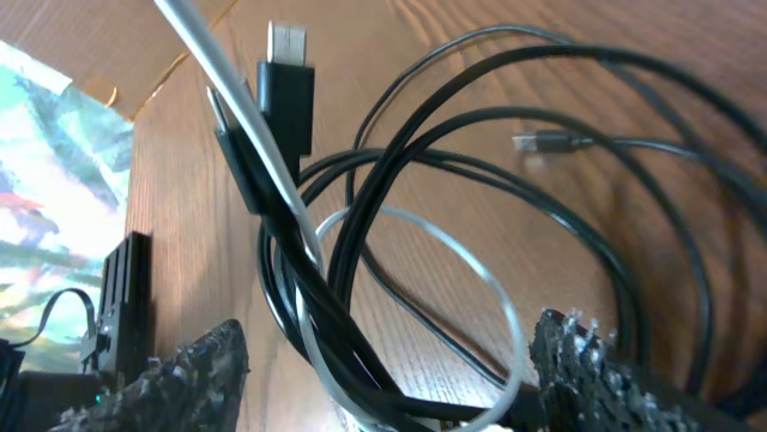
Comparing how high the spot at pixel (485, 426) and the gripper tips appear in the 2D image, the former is lower.
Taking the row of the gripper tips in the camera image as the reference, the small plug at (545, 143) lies above it.
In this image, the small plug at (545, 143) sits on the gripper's right.
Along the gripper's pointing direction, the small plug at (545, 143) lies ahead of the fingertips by 15.1 cm.
